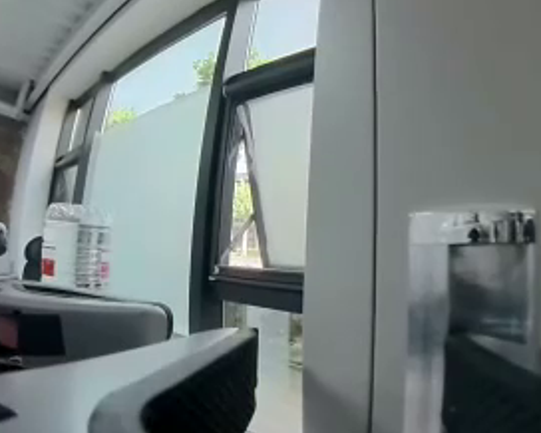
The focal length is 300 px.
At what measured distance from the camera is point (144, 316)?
0.159 metres

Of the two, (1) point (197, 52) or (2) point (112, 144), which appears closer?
(1) point (197, 52)

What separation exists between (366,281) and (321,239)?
2.5 cm

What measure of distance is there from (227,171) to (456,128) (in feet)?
4.065

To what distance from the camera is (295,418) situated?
1056 mm

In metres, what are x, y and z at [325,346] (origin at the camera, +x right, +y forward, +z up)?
(0.020, 0.114, -0.052)

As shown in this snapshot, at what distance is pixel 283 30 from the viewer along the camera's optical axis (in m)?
1.269

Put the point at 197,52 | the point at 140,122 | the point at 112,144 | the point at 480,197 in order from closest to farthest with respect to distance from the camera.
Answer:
1. the point at 480,197
2. the point at 197,52
3. the point at 140,122
4. the point at 112,144

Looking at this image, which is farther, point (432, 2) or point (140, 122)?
point (140, 122)

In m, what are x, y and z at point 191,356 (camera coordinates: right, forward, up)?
(-0.021, 0.077, -0.036)

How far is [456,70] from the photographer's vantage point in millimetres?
90

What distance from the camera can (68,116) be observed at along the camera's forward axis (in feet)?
9.815

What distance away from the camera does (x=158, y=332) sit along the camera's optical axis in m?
0.164

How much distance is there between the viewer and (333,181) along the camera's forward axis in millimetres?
120

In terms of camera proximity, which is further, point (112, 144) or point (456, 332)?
point (112, 144)

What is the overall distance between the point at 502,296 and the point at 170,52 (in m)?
2.228

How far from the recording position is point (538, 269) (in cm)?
6.9

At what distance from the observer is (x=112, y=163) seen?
6.770 feet

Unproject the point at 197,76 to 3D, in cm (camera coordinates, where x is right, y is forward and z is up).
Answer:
(-42.4, 158.4, 76.0)

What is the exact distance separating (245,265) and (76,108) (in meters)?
2.901

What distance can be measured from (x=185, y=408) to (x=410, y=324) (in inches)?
2.90

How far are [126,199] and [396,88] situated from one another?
1.989 metres

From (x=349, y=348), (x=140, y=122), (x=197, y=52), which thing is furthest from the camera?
(x=140, y=122)
